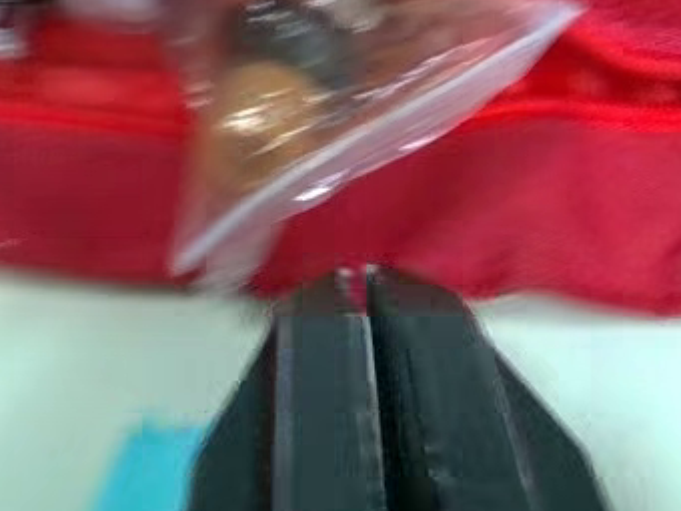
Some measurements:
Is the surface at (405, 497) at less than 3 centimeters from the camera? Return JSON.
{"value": false}
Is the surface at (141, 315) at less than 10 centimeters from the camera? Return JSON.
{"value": false}
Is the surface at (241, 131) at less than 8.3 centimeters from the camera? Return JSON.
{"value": false}
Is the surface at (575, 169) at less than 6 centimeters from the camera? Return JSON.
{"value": false}
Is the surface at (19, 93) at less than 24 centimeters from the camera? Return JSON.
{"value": true}
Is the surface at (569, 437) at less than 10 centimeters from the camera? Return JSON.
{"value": true}
